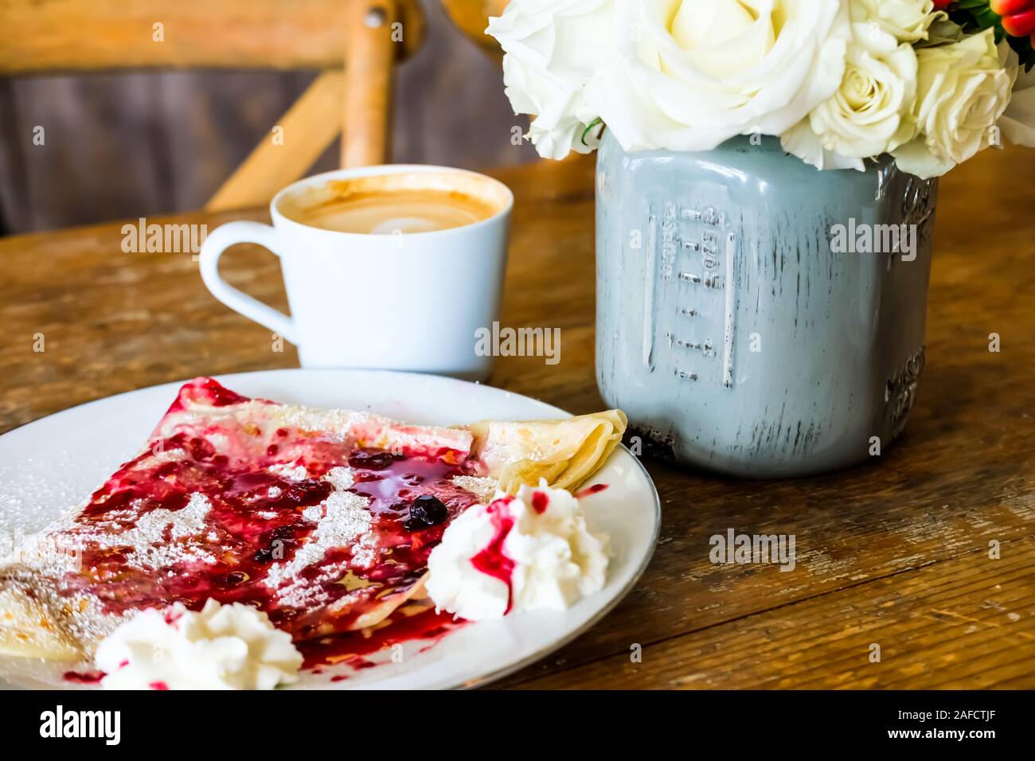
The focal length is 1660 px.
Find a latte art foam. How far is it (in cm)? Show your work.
Position in the image: (396, 203)
Edges: (282, 209), (503, 200)
Size in pixels = √((503 − 282)² + (209 − 200)²) = 221 px
Actual size ≈ 9.0 cm
Distance = focal length × actual size / size in pixels = 1660 × 9.0 / 221 = 67.6 cm
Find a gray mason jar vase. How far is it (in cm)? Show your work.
Position in the image: (761, 303)
Edges: (596, 213), (916, 388)
Size in pixels = √((916 − 596)² + (388 − 213)²) = 365 px
Actual size ≈ 12.0 cm
Distance = focal length × actual size / size in pixels = 1660 × 12.0 / 365 = 54.6 cm
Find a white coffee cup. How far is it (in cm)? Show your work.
Position in the image: (376, 286)
Edges: (203, 267), (497, 298)
Size in pixels = √((497 − 203)² + (298 − 267)²) = 296 px
Actual size ≈ 11.0 cm
Distance = focal length × actual size / size in pixels = 1660 × 11.0 / 296 = 61.7 cm
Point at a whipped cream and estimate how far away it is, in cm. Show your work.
Position in the image: (197, 651)
Edges: (96, 651), (297, 651)
Size in pixels = 297 − 96 = 201 px
Actual size ≈ 5.5 cm
Distance = focal length × actual size / size in pixels = 1660 × 5.5 / 201 = 45.4 cm
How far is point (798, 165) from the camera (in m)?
0.521
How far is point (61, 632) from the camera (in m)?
0.472
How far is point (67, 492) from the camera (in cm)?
55.0
